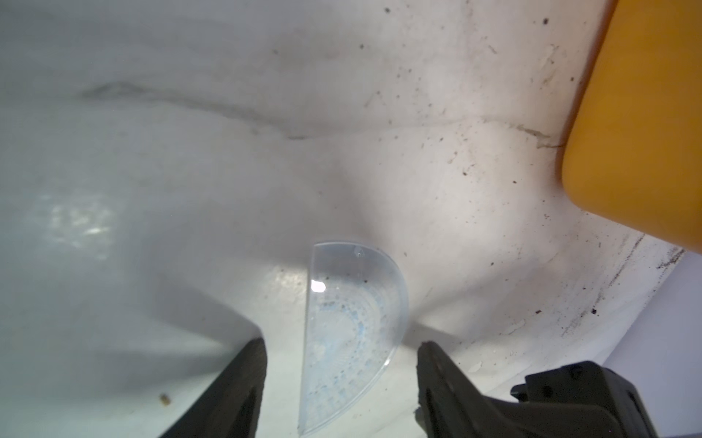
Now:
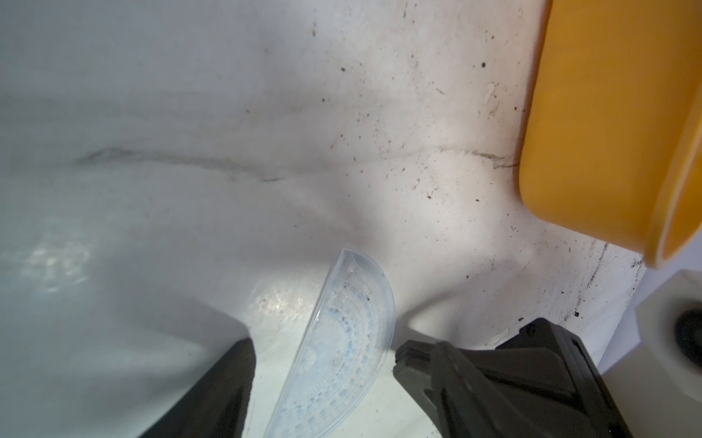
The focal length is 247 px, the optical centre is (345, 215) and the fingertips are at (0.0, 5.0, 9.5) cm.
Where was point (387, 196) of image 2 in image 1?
[420, 168]
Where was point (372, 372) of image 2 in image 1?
[381, 365]
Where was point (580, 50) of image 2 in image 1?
[664, 9]
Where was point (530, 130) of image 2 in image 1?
[585, 106]
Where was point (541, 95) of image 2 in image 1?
[604, 64]
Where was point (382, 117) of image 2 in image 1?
[425, 74]
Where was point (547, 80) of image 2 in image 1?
[615, 46]
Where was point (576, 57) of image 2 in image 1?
[657, 17]
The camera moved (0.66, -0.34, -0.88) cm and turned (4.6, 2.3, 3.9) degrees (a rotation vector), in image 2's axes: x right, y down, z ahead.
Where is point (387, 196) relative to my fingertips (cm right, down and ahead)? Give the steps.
In image 1: (420, 168)
Lens distortion: small
Without the rotation = (420, 168) rotated by (-4.6, -2.3, -3.9) degrees = (406, 184)
Disparity in x = 406 − 387 = 19 px
Pixels from centre = 406 − 345 = 61 px
Depth = (focal length × move right − pixels from centre × move ahead) ÷ disparity = (247 × 0.66 − 61 × (-0.88)) ÷ 19 = (163.02 − (-53.68)) ÷ 19 = 216.7 ÷ 19 = 11.4 cm
Right of the camera = (x − centre x) × depth ÷ focal length = (387 − 345) × 11.4 ÷ 247 = 1.9 cm
Down from the camera = (y − centre y) × depth ÷ focal length = (196 − 215) × 11.4 ÷ 247 = -0.9 cm
Offset = (right, down, depth) − fingertips = (1.9, -0.9, 11.4) − (0.0, 5.0, 9.5) = (1.9, -5.9, 1.9) cm
Between the fingers? no
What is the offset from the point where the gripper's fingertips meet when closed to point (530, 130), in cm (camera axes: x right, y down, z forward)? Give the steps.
In image 1: (585, 106)
Lens distortion: small, but non-square pixels can throw off triangulation
Depth ≈ 14.3 cm
Right of the camera ≈ 10.8 cm
Down from the camera ≈ -4.7 cm
Offset = (right, down, depth) − fingertips = (10.8, -4.7, 14.3) − (0.0, 5.0, 9.5) = (10.8, -9.7, 4.8) cm
Between the fingers? no
